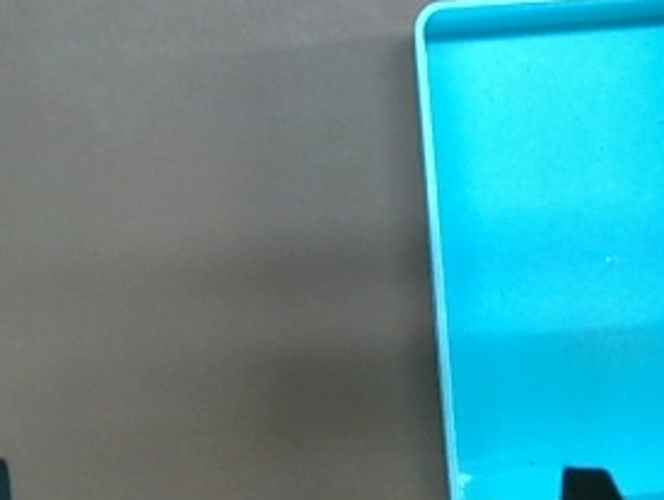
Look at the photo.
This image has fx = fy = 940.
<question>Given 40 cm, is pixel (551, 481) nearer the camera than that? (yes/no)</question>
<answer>No</answer>
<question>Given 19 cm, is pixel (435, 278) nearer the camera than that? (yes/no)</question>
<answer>No</answer>
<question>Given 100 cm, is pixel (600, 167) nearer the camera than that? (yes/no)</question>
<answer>Yes</answer>
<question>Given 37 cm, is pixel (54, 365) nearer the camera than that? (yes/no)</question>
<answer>No</answer>
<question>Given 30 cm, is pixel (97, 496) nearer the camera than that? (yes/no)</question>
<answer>No</answer>
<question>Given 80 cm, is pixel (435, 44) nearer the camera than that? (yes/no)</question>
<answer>Yes</answer>
